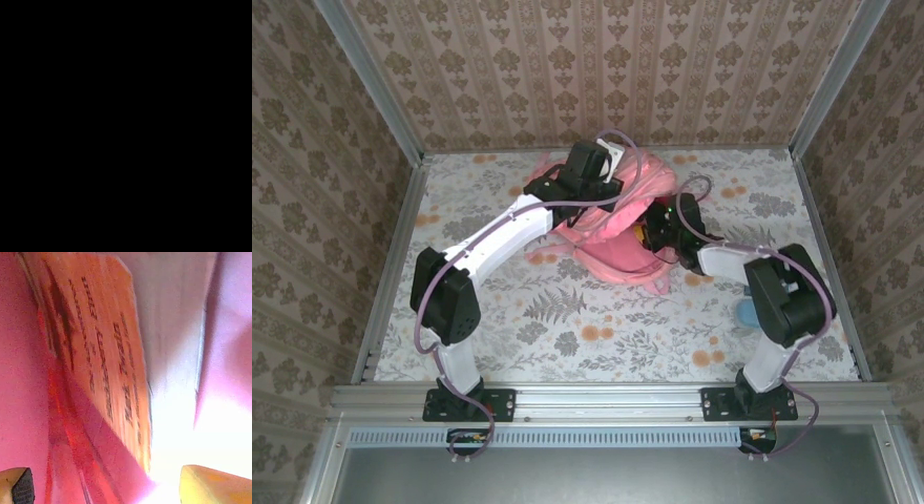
the camera and the point at x=250, y=485 less than 200 mm apart? Answer: yes
How far off is the point at x=22, y=485 from whoever took this picture in millimetres? A rough figure will do. Reply in plain English. Answer: I'd estimate 80 mm.
Now find how far the point at x=22, y=485 is from the point at x=0, y=500. Report lengths in millimetres. A rough figure will do. Reply in plain English. Answer: Best guess: 15 mm.
